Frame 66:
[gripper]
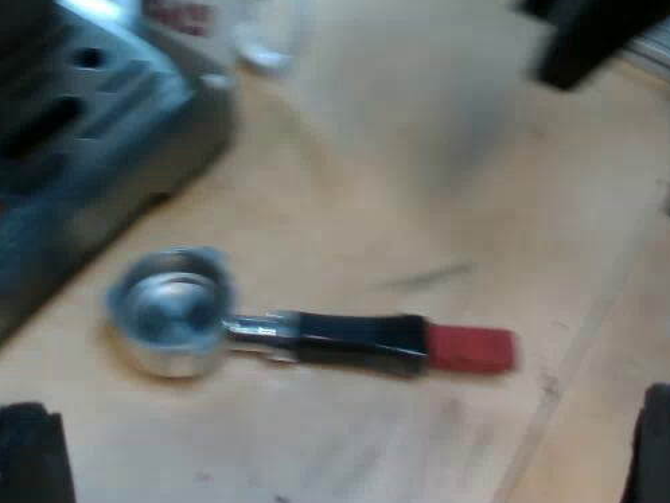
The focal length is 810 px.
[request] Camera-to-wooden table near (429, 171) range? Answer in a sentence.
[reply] I'd say 53.0 cm.
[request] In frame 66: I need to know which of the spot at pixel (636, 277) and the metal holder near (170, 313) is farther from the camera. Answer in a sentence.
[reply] That's the spot at pixel (636, 277).
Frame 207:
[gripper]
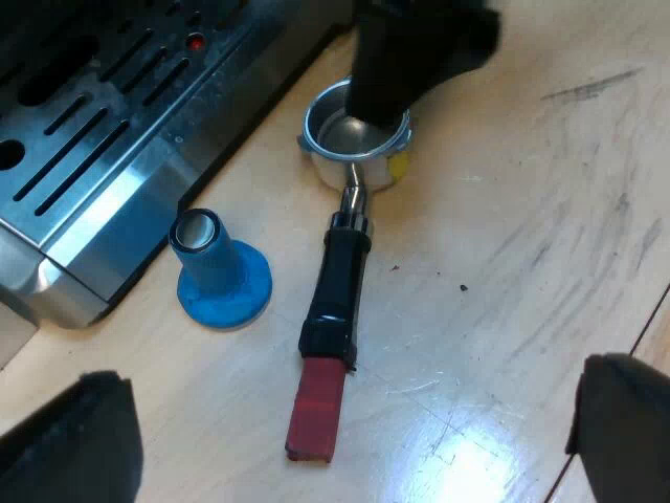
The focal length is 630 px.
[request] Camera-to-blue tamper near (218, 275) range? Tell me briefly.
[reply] Roughly 30.6 cm from the viewpoint.
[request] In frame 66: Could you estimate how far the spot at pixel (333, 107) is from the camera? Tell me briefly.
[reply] Depth: 55.5 cm.
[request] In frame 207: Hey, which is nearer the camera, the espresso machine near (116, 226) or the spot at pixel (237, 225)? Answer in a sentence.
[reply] It's the espresso machine near (116, 226).
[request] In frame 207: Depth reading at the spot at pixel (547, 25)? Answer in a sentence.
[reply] I'd estimate 41.7 cm.
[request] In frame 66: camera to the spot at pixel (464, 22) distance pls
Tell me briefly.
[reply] 63.6 cm, roughly.
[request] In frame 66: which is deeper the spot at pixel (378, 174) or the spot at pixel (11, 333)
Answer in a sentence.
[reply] The spot at pixel (378, 174) is further.
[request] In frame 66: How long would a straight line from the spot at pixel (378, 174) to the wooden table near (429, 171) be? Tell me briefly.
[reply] Roughly 3.4 cm.
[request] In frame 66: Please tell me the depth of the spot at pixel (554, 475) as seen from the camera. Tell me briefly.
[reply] Looks like 41.0 cm.
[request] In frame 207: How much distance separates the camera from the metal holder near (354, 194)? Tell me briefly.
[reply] Somewhere near 35.0 cm.
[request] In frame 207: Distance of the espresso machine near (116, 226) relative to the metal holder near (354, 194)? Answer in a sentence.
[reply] The distance is about 12.5 cm.
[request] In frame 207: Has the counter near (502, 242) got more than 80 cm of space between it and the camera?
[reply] No.
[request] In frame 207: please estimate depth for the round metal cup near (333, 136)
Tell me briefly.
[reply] Maybe 36.6 cm.
